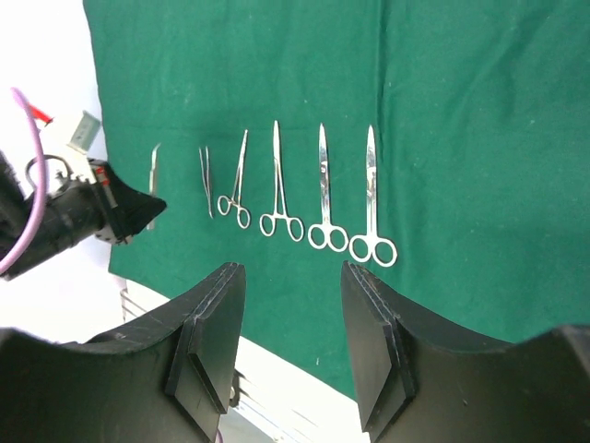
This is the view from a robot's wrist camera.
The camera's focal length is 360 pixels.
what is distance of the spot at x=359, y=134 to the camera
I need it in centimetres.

The estimated depth of the spot at x=359, y=134 from the camera is 35.2 cm.

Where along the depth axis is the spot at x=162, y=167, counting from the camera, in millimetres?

From where the picture was taken, the spot at x=162, y=167 is about 595 mm away.

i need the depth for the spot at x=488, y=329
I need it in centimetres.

The spot at x=488, y=329 lies at roughly 30.7 cm from the camera.

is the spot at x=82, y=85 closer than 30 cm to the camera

No.

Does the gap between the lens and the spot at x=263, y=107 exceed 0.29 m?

Yes.

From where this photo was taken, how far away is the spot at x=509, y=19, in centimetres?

The spot at x=509, y=19 sits 25.6 cm from the camera.

